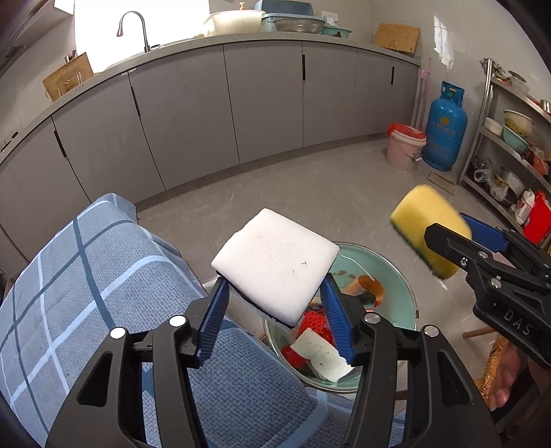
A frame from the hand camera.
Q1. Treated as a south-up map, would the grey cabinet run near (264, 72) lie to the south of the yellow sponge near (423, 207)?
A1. yes

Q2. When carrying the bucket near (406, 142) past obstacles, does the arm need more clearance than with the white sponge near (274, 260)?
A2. yes

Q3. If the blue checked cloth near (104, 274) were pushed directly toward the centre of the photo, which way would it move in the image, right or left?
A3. right

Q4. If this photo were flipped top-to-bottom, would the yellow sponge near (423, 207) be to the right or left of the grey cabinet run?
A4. right

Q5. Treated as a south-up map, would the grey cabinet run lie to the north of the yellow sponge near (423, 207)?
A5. no

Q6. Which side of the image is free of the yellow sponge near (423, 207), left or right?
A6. left

